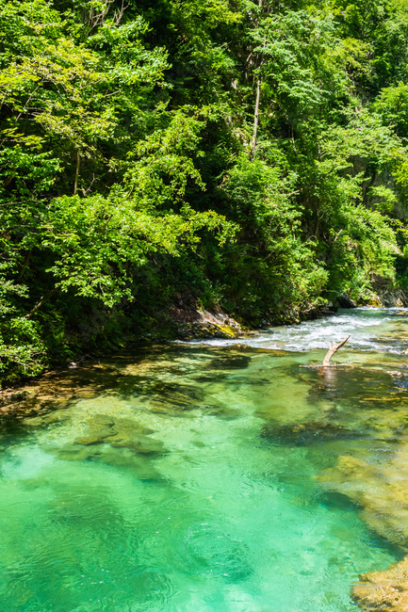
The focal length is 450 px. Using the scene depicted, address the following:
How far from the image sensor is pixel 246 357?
11699mm

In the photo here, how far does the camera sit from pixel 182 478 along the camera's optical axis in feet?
17.9

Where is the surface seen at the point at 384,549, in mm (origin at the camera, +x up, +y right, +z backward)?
(-2142, 1597, -4028)

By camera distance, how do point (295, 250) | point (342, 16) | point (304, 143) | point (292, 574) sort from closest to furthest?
point (292, 574), point (295, 250), point (304, 143), point (342, 16)

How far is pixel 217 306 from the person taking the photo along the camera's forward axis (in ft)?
52.0

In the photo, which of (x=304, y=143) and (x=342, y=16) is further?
(x=342, y=16)

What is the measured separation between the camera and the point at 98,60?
9639mm

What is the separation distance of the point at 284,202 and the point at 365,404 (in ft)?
37.3

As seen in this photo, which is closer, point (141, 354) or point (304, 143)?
point (141, 354)

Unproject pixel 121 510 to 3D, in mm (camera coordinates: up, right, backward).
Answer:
(-2110, -852, -4776)

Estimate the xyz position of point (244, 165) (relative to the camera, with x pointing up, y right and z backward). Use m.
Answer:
(5.21, 1.50, -16.48)

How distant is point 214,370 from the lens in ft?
33.7

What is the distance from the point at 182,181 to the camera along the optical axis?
13.0 meters

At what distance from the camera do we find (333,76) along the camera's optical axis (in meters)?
24.0

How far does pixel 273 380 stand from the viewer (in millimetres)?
9501

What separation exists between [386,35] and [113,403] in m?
38.0

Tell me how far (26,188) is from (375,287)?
86.5 ft

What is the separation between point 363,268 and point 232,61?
15.3m

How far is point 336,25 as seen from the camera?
93.1 feet

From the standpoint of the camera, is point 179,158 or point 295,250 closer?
point 179,158

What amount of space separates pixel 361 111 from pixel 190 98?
18151mm

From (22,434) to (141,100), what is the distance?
9643mm

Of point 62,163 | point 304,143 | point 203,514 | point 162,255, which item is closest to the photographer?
point 203,514
